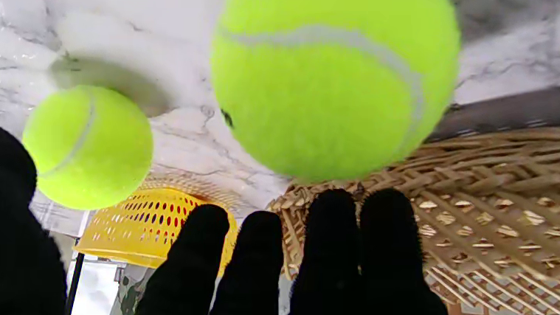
Query: What is the distance between the camera and the spot at x=336, y=149 (centimeters)? A rough figure will do.
Result: 10
Query: Give me the direct distance from the spot at x=105, y=293 to the spot at x=109, y=101. Measure in centimeters. A rough figure will do.
Result: 112
Query: Tell me the distance from the viewpoint to the spot at x=424, y=94. Measure in centimeters. A rough figure will do.
Result: 10
Query: Estimate the distance from the camera to the spot at x=105, y=293. Measure in centimeters. A rough figure will do.
Result: 113
Query: How far from the camera would you say the spot at x=377, y=23 is (centimeters)? A rough figure will do.
Result: 9
Query: What's the depth to the spot at x=109, y=101 (centimeters)? A rough figure will do.
Result: 19
